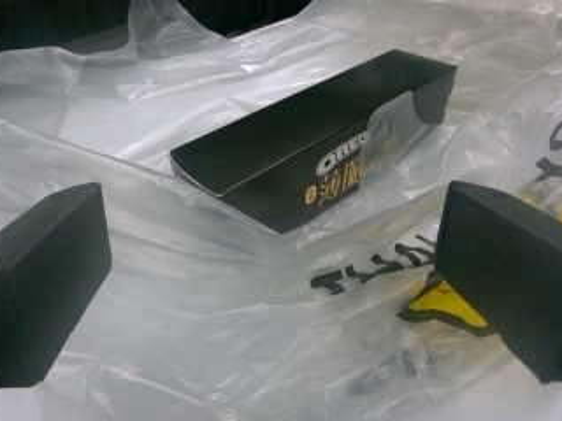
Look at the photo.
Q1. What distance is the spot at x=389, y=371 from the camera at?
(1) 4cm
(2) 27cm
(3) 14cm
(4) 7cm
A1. (3) 14cm

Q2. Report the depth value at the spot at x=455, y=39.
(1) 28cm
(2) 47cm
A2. (1) 28cm

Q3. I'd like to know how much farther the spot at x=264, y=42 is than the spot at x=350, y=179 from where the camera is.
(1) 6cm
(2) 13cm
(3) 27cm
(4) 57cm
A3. (1) 6cm

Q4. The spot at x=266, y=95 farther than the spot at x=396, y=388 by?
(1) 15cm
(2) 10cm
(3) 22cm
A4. (1) 15cm

